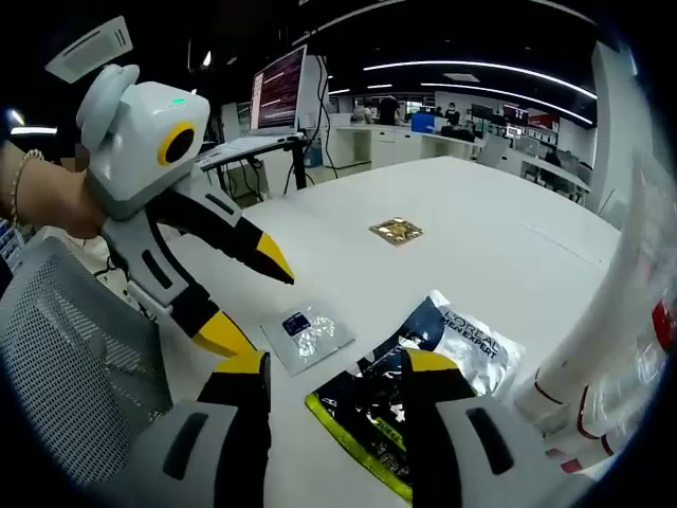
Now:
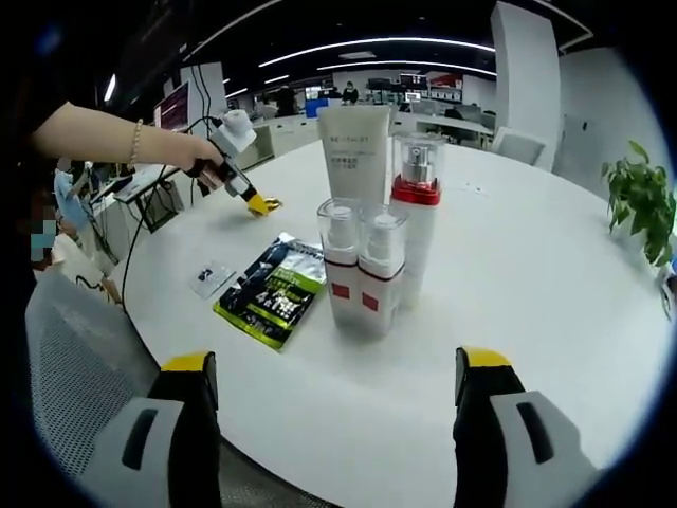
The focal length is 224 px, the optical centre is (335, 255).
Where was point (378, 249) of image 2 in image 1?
out of view
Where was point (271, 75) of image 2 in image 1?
[374, 81]
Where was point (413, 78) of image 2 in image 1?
[516, 112]
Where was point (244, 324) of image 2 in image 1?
[364, 453]
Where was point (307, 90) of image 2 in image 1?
[408, 104]
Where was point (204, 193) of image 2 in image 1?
[300, 184]
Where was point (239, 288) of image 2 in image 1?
[359, 376]
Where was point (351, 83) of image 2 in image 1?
[454, 104]
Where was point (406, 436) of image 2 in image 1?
out of view
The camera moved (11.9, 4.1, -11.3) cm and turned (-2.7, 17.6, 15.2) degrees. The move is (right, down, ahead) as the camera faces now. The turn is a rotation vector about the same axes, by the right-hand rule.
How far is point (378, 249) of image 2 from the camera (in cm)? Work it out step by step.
Same point in image 1: out of view, so can't triangulate
Depth: about 14.4 cm
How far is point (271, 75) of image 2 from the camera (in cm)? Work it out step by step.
Same point in image 1: (374, 81)
Lens distortion: too large to triangulate
Depth: about 424.4 cm
